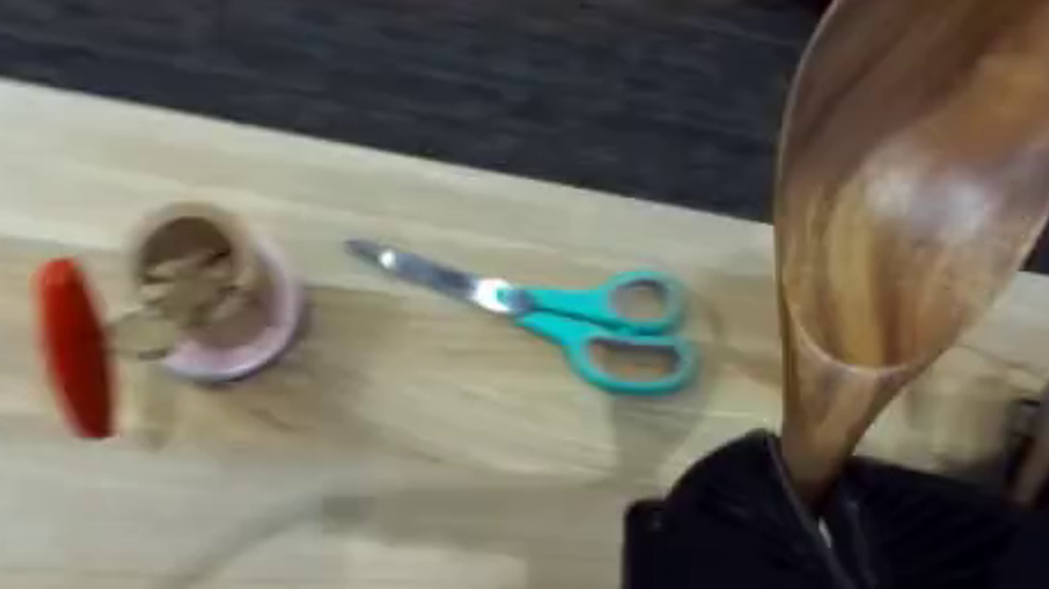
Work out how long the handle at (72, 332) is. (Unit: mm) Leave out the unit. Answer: 75
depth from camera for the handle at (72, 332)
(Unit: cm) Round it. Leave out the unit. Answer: 32
